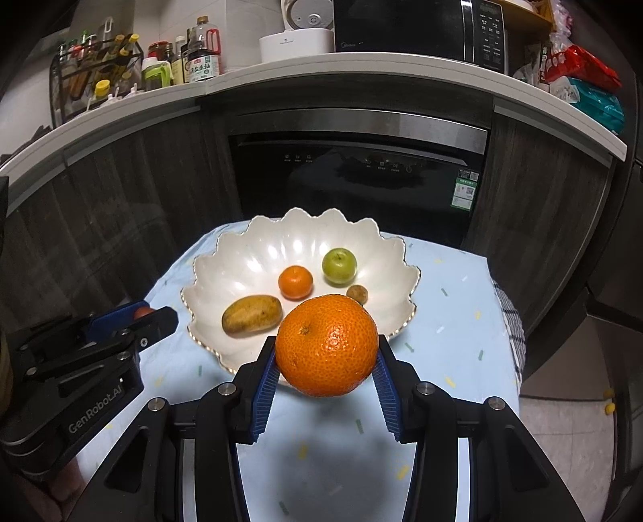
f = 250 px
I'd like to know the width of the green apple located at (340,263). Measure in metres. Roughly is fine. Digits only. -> 0.05
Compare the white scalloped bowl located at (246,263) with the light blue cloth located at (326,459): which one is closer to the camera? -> light blue cloth
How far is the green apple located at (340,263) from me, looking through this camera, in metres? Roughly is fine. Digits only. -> 0.32
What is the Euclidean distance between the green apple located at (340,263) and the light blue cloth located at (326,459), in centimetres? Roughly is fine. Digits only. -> 23
